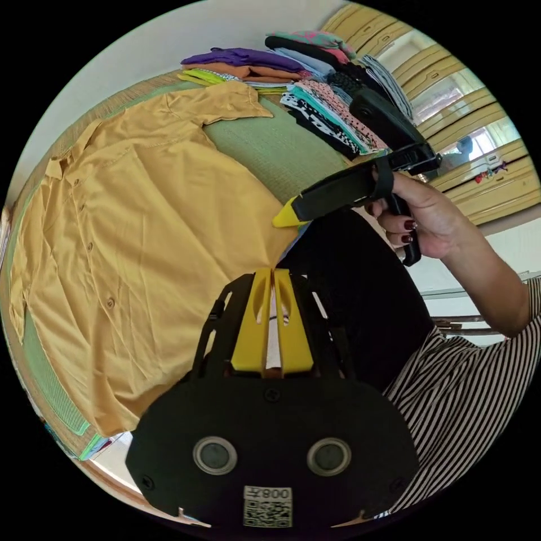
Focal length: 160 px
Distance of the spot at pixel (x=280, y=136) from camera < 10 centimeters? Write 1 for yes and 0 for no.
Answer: 0
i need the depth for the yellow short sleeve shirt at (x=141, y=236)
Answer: Estimated at 19.0 centimeters.
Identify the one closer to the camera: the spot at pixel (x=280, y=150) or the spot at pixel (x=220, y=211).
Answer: Looks like the spot at pixel (x=220, y=211).
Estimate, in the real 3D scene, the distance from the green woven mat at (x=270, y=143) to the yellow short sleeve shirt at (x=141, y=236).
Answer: 33.7 centimeters
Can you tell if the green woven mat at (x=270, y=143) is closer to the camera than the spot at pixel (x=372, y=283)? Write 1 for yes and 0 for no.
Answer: 0
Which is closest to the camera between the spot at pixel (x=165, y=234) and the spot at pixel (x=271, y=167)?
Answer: The closer one is the spot at pixel (x=165, y=234).
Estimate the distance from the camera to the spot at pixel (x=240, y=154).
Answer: That's 26.7 centimeters.
